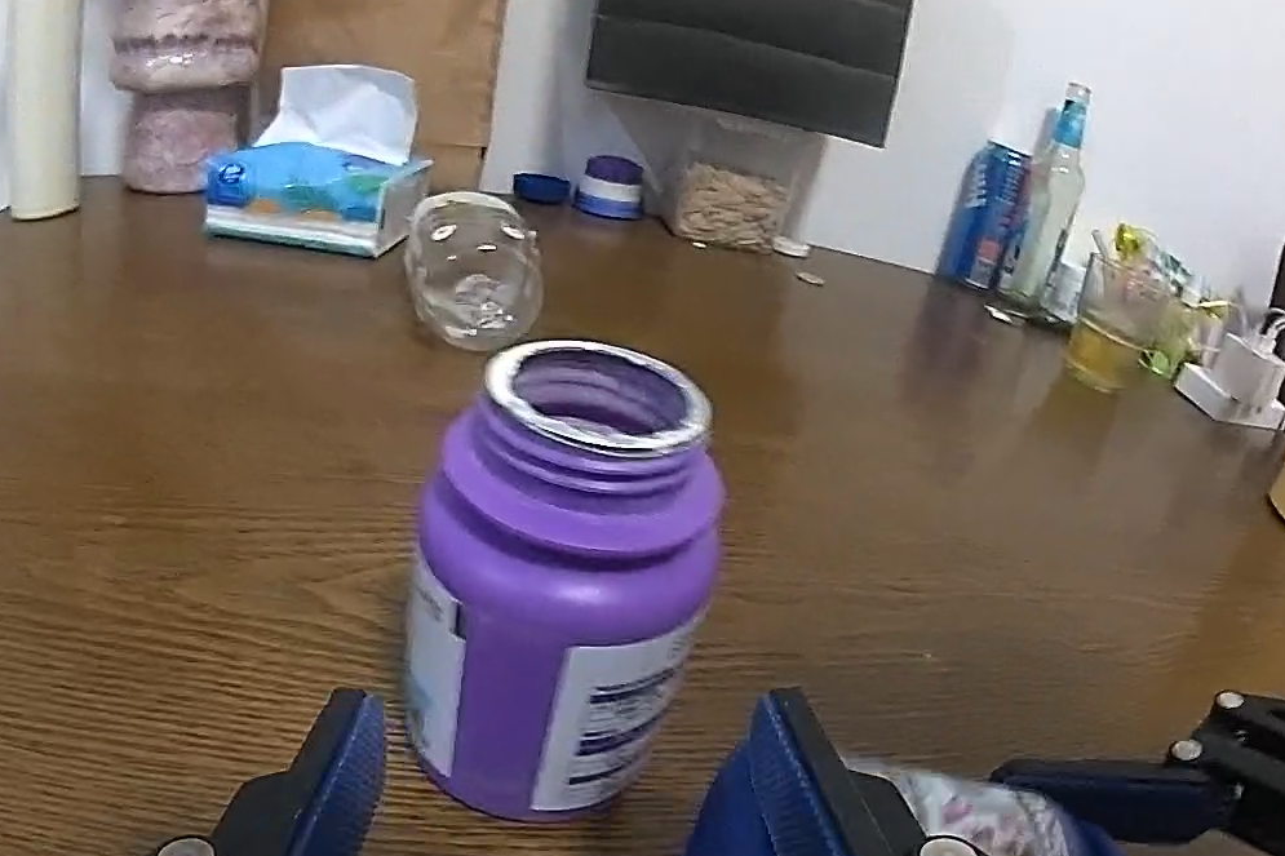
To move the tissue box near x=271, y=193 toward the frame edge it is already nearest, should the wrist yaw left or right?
right

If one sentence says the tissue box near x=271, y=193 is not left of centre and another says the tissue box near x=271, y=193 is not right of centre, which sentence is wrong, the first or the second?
the first

